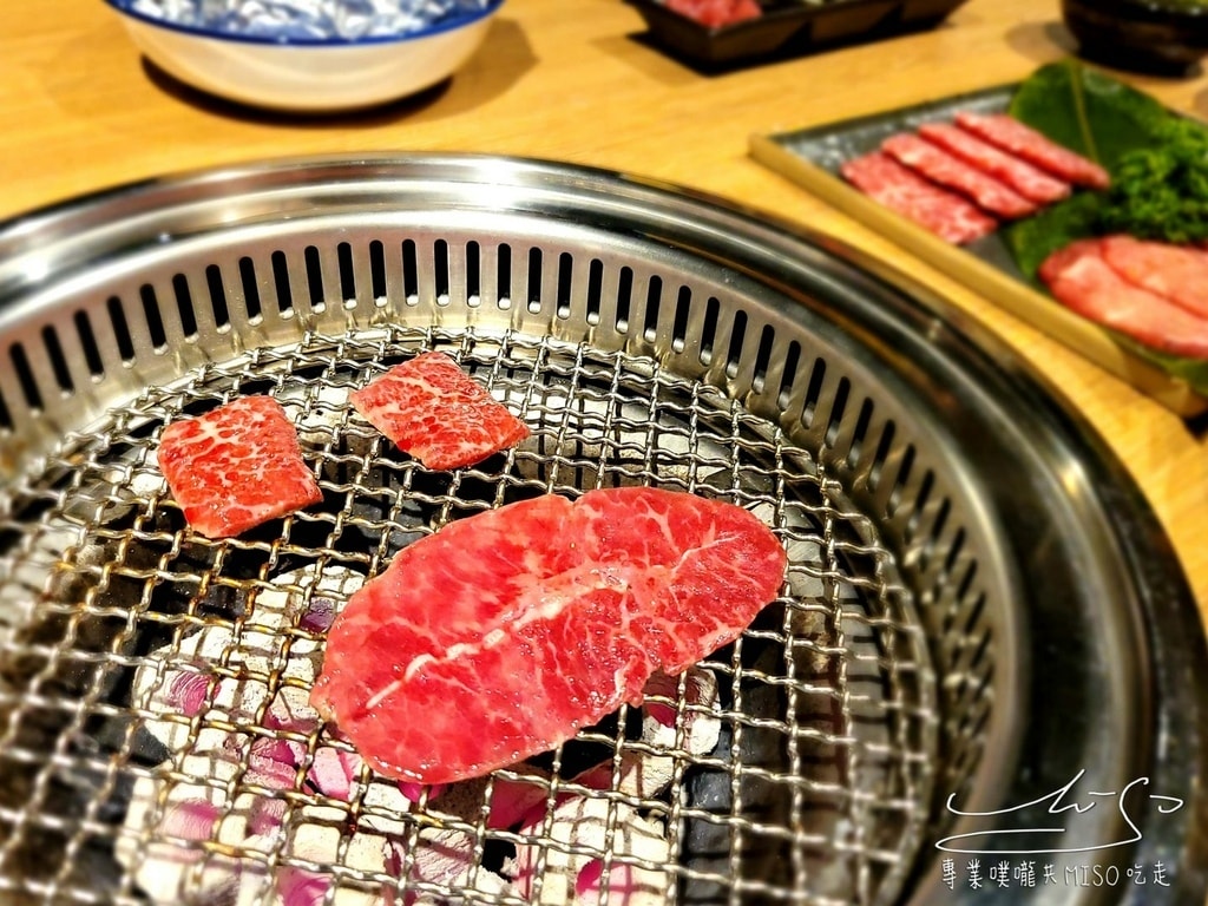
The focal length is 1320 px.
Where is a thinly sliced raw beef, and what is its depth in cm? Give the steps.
Pixel: (536, 625)
Edges: (321, 709), (770, 532)
Size in pixels = sqrt((770 - 321)**2 + (709 - 532)**2) = 483 px
True size ~ 12.0 cm
Depth = focal length * true size / size in pixels = 1320 * 12.0 / 483 = 32.8 cm
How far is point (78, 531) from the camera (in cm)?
33.6
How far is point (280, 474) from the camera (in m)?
0.35
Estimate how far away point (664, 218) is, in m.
0.41
